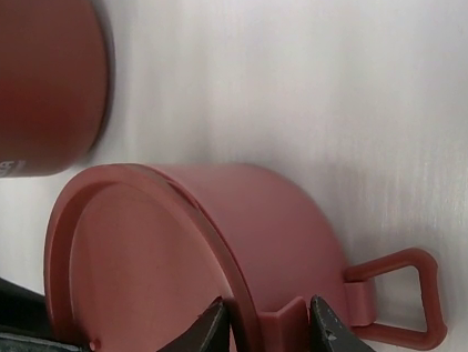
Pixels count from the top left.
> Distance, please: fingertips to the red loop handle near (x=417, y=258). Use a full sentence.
The gap from the gripper tips to the red loop handle near (x=417, y=258) is around 5.9 cm.
